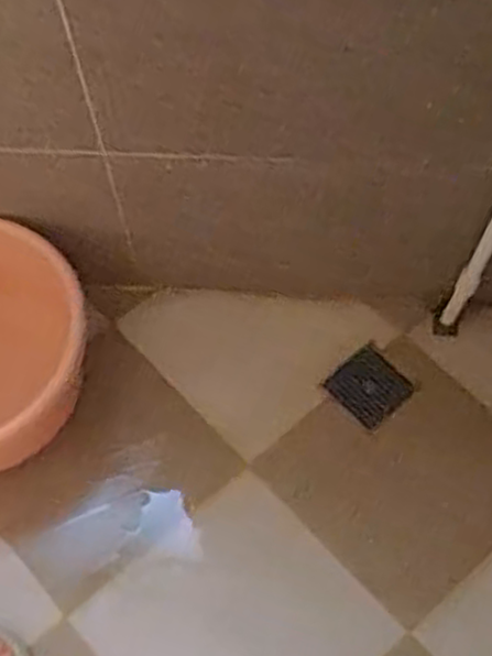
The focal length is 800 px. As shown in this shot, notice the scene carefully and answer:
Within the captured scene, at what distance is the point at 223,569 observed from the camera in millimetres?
1030

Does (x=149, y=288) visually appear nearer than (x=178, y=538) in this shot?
No

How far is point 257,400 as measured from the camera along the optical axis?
3.657 ft

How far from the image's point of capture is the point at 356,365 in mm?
1125

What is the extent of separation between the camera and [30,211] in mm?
1073

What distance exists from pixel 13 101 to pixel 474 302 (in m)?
0.62

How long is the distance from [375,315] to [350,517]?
0.29 meters

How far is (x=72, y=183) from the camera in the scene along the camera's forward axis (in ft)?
3.35

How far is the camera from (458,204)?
1.01m

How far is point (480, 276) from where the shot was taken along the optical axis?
1.06m

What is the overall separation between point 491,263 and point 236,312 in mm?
359

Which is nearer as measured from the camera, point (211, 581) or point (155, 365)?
point (211, 581)

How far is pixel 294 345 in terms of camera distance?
1139 mm

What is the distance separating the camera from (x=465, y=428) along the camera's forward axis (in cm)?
106.0

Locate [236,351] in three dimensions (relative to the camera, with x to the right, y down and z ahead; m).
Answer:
(-0.013, 0.037, 1.143)

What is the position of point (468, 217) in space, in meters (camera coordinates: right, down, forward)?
(0.280, -0.135, 1.013)

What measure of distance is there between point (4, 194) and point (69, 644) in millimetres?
568

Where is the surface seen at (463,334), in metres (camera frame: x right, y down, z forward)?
(0.304, 0.011, 1.105)

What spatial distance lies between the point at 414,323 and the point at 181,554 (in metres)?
0.46

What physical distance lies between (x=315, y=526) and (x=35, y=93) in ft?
2.03

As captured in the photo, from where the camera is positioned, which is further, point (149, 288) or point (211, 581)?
point (149, 288)
